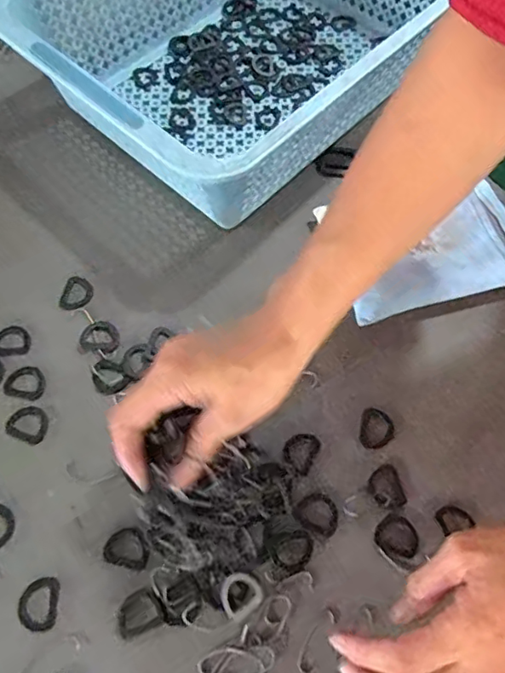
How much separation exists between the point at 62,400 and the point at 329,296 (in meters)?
0.23

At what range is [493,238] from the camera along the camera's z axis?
0.45 metres

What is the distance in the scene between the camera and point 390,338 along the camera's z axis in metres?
0.44

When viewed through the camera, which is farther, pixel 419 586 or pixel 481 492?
pixel 481 492

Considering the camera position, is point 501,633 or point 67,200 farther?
point 67,200

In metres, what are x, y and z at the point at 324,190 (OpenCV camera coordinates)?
(0.067, -0.137, 0.508)

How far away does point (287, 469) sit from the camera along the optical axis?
40.7 cm

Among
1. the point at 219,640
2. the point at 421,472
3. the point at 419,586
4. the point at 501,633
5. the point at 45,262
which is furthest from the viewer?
the point at 45,262

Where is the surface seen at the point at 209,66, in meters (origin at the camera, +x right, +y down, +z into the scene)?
(-0.046, -0.292, 0.578)

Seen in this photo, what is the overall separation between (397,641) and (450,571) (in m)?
0.04

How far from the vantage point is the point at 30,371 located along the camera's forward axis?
0.44m

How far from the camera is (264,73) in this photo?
0.58m

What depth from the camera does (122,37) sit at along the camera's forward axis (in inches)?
21.90

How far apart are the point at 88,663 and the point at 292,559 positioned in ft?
0.45

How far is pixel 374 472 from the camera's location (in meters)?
0.41

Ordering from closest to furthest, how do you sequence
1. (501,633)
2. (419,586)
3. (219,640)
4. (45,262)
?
(501,633)
(419,586)
(219,640)
(45,262)

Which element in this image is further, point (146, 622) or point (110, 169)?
point (110, 169)

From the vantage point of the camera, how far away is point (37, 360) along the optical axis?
0.45 metres

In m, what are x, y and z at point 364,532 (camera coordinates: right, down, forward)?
(0.075, 0.130, 0.390)

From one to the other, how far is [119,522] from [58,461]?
63mm

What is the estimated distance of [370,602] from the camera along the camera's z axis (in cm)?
37.2

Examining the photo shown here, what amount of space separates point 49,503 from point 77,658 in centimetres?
9.3

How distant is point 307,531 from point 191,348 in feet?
0.53
